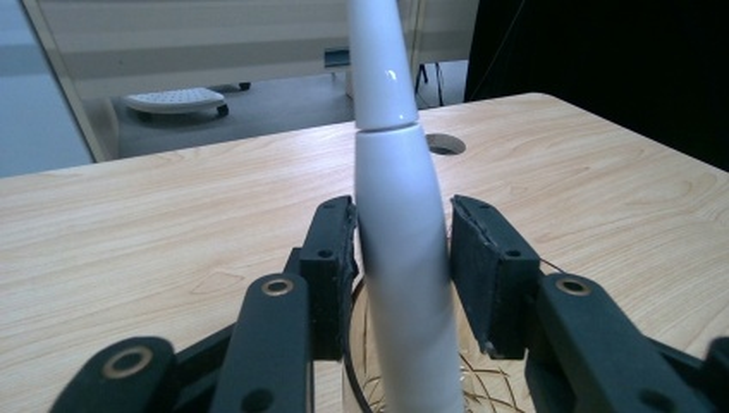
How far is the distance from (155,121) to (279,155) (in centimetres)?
153.0

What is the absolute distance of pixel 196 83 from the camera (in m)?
1.190

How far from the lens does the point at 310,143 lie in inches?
15.23

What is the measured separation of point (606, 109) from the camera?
3.628 ft

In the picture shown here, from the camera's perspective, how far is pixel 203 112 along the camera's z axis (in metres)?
1.710

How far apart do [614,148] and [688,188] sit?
0.269ft

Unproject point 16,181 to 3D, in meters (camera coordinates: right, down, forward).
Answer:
(-0.288, -0.021, 0.306)

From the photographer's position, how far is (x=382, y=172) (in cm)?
9.0

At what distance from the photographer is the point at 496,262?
0.239 feet

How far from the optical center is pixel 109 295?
22.1 cm

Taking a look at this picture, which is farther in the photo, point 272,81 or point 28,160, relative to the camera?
point 272,81

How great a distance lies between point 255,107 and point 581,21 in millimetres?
1349

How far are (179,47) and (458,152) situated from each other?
1.060 meters

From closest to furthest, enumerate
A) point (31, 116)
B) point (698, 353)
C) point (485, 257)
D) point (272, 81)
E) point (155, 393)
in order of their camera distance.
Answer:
point (155, 393), point (485, 257), point (698, 353), point (31, 116), point (272, 81)

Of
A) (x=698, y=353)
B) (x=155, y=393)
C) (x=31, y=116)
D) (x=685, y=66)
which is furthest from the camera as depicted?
(x=31, y=116)

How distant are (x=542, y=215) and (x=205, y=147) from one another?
317 mm

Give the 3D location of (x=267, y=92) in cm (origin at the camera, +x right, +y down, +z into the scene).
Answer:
(-50.6, -59.5, 193.4)

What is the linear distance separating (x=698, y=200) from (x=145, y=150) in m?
1.596

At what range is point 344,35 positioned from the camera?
4.334 feet

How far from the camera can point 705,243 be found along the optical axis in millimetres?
292

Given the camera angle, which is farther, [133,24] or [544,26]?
[544,26]

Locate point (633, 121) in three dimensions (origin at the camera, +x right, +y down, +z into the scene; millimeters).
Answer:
(757, -241, 1042)

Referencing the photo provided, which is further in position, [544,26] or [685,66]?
[544,26]
